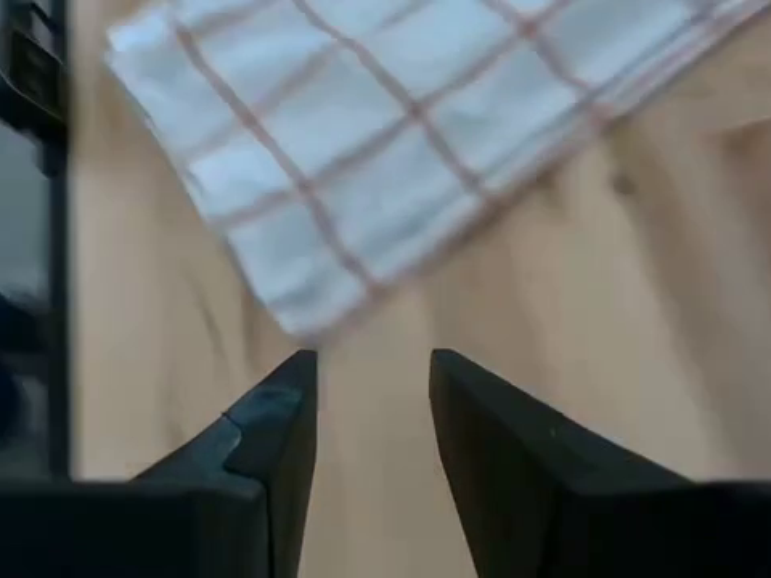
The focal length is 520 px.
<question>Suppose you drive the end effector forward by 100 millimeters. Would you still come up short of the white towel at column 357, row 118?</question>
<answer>yes</answer>
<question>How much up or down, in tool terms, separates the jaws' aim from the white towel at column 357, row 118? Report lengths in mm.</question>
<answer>45 millimeters up in the wrist view.</answer>
